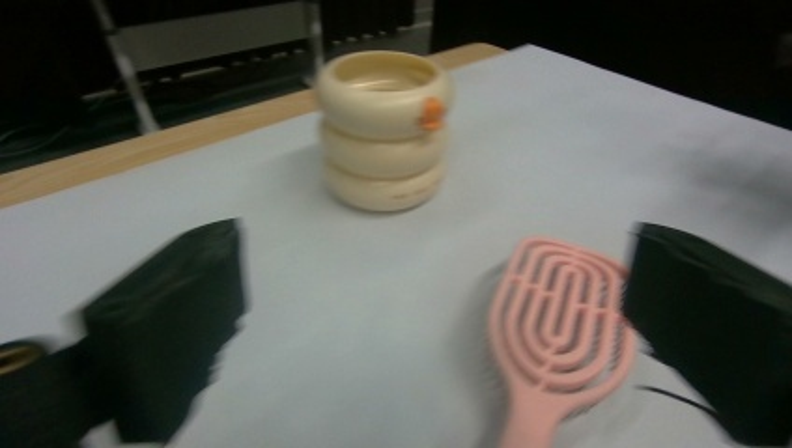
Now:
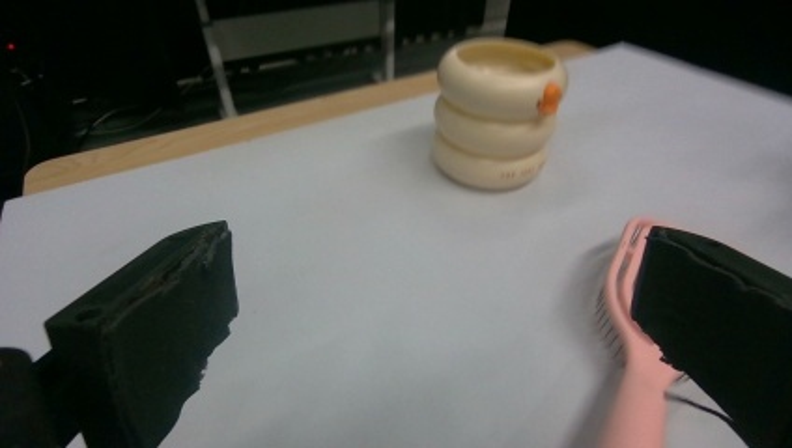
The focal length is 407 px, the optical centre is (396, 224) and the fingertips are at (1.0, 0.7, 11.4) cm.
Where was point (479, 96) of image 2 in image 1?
[356, 116]
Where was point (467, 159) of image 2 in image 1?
[357, 182]
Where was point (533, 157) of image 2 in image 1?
[427, 174]
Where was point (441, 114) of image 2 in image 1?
[326, 136]
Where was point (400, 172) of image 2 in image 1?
[291, 199]
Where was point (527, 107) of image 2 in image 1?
[406, 126]
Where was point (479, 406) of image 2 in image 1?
out of view
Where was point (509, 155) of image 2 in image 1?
[398, 176]
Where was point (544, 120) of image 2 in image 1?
[432, 135]
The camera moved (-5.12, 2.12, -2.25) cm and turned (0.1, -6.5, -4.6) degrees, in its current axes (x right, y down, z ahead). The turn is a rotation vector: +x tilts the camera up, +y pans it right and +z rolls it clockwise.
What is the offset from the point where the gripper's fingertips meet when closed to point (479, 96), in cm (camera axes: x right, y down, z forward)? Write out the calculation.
In image 1: (356, 116)
Lens distortion: small
With the camera's turn undone = (356, 116) rotated by (-0.1, 6.5, 4.6) degrees = (411, 116)
Disparity in x = 411 - 479 = -68 px
Pixels from centre = 411 - 396 = 15 px
Depth = (focal length * move right - pixels from centre * move ahead) / disparity = (407 * (-5.12) - 15 * (-2.25)) / (-68) = (-2083.84 - (-33.75)) / (-68) = -2050.09 / (-68) = 30.1 cm
Right of the camera = (x - centre x) * depth / focal length = (479 - 396) * 30.1 / 407 = 6.1 cm
Down from the camera = (y - centre y) * depth / focal length = (96 - 224) * 30.1 / 407 = -9.5 cm
From the fingertips = (right, down, depth) - fingertips = (6.1, -9.5, 30.1) - (1.0, 0.7, 11.4) = (5.1, -10.2, 18.7) cm
Is that point where the fingertips would close? no
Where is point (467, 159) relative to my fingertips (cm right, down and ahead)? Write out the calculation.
In image 1: (357, 182)
Lens distortion: small
With the camera's turn undone = (357, 182) rotated by (-0.1, 6.5, 4.6) degrees = (407, 182)
Disparity in x = 407 - 467 = -60 px
Pixels from centre = 407 - 396 = 11 px
Depth = (focal length * move right - pixels from centre * move ahead) / disparity = (407 * (-5.12) - 11 * (-2.25)) / (-60) = (-2083.84 - (-24.75)) / (-60) = -2059.09 / (-60) = 34.3 cm
Right of the camera = (x - centre x) * depth / focal length = (467 - 396) * 34.3 / 407 = 6.0 cm
Down from the camera = (y - centre y) * depth / focal length = (159 - 224) * 34.3 / 407 = -5.5 cm
From the fingertips = (right, down, depth) - fingertips = (6.0, -5.5, 34.3) - (1.0, 0.7, 11.4) = (5.0, -6.2, 22.9) cm
Is that point where the fingertips would close? no
